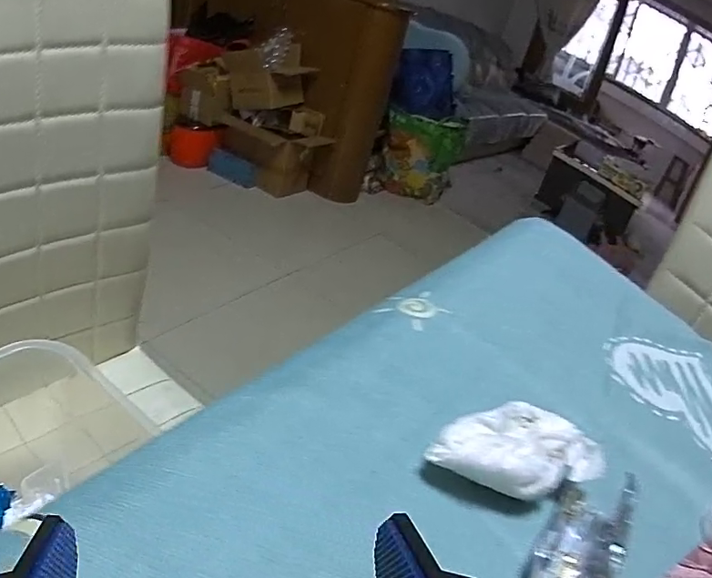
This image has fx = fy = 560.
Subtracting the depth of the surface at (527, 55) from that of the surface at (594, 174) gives -234 cm.
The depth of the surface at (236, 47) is 211 cm.
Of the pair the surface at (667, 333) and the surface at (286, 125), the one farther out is the surface at (286, 125).
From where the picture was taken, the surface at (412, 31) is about 252 cm away.
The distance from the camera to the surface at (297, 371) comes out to 26 cm.
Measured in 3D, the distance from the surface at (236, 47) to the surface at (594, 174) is 201 cm.
